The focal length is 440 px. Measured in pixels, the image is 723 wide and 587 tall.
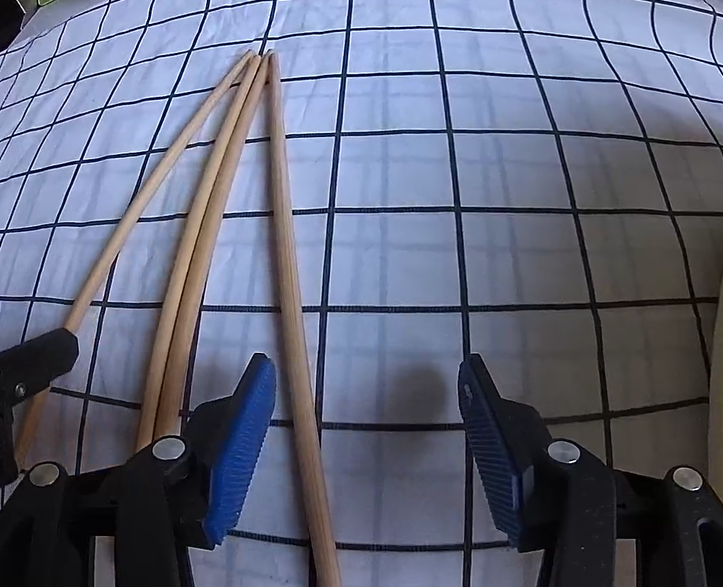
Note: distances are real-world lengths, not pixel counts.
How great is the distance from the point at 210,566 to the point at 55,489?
0.079 meters

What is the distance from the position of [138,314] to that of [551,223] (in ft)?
0.532

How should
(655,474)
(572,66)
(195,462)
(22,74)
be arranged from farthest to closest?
1. (22,74)
2. (572,66)
3. (655,474)
4. (195,462)

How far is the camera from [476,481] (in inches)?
4.82

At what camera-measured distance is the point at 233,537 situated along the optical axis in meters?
0.122

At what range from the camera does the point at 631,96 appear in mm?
171

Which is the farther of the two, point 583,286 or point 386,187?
point 386,187

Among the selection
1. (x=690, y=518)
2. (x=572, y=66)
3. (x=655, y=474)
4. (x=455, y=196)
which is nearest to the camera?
(x=690, y=518)

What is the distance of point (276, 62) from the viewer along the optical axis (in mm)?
196

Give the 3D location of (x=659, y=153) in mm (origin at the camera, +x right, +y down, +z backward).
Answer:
(136, -62, -157)

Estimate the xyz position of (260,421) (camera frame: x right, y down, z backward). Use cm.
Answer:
(-2.6, 3.3, -10.7)

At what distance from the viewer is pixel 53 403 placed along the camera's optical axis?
0.143m

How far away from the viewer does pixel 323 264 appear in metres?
0.154

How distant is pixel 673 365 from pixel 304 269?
0.458 ft

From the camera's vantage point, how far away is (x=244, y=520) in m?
0.124

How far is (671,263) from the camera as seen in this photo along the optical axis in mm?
139

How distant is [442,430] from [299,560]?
0.204 feet

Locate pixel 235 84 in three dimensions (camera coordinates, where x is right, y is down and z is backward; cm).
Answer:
(-6.4, -10.4, -19.4)

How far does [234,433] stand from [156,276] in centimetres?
9.7

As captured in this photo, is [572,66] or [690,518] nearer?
[690,518]

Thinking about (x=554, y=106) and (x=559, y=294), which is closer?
(x=559, y=294)

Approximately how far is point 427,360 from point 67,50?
33.3cm

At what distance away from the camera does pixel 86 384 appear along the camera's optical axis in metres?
0.145
